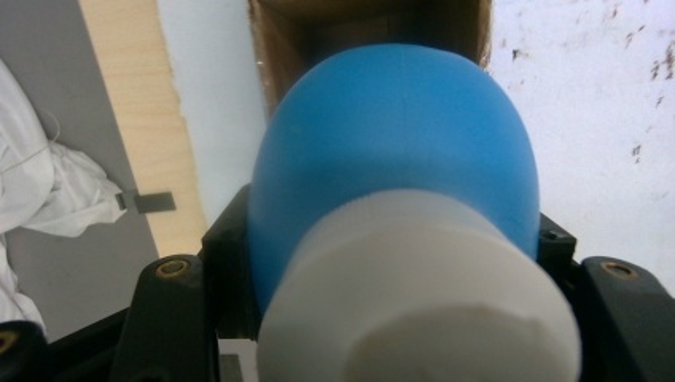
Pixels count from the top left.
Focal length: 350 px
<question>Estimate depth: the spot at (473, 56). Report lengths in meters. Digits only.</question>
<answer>0.151</answer>
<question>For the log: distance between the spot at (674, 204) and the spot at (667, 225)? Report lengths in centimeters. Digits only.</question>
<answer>2.1</answer>
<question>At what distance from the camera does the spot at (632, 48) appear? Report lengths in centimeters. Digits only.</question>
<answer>28.4</answer>
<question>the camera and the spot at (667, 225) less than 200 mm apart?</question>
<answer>no</answer>
